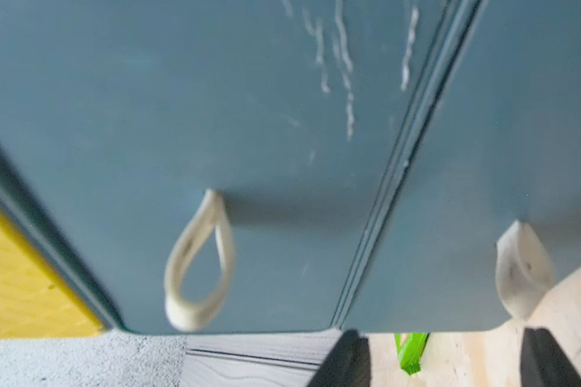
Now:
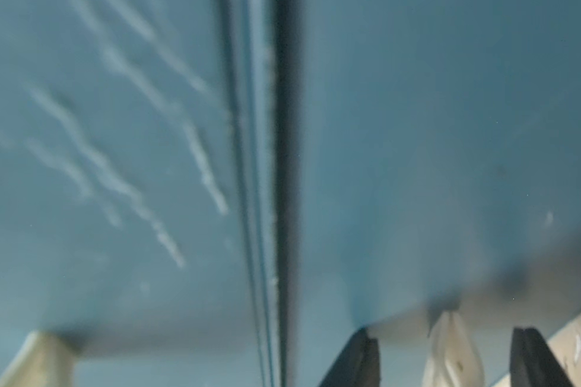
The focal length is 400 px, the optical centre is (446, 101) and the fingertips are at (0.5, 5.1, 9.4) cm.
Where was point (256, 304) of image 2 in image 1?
[382, 186]
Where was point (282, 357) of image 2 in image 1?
[373, 246]
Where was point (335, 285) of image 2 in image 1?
[445, 176]
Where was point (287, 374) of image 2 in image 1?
[368, 266]
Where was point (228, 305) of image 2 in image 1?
[361, 183]
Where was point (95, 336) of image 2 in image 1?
[248, 203]
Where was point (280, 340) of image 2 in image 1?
[380, 227]
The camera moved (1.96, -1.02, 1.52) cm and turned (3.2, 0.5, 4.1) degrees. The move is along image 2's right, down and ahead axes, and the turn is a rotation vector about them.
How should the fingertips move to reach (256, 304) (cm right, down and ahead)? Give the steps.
In image 1: (382, 186)
Lens distortion: small
With the camera's turn undone = (382, 186) rotated by (-3.2, -0.5, -4.1) degrees = (385, 214)
Shift in x = 385 − 256 = 129 px
Pixels from centre = 385 − 446 = -61 px
Depth = (focal length × move right − pixels from centre × move ahead) ÷ shift = (400 × 1.96 − (-61) × 1.52) ÷ 129 = (784 − (-92.72)) ÷ 129 = 876.72 ÷ 129 = 6.8 cm
Right of the camera ≈ -3.2 cm
Down from the camera ≈ 3.2 cm
From the fingertips = (right, down, depth) − fingertips = (-3.2, 3.2, 6.8) − (0.5, 5.1, 9.4) = (-3.7, -1.9, -2.6) cm
Between the fingers? no
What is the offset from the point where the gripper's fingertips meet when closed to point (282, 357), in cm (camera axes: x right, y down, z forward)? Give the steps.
In image 1: (373, 246)
Lens distortion: small
With the camera's turn undone = (373, 246) rotated by (-3.2, -0.5, -4.1) degrees = (379, 277)
Shift in x = 379 − 282 = 97 px
Pixels from centre = 379 − 446 = -67 px
Depth = (focal length × move right − pixels from centre × move ahead) ÷ shift = (400 × 1.96 − (-67) × 1.52) ÷ 97 = (784 − (-101.84)) ÷ 97 = 885.84 ÷ 97 = 9.1 cm
Right of the camera ≈ -3.8 cm
Down from the camera ≈ 5.4 cm
From the fingertips = (right, down, depth) − fingertips = (-3.8, 5.4, 9.1) − (0.5, 5.1, 9.4) = (-4.3, 0.3, -0.3) cm
Between the fingers? maybe
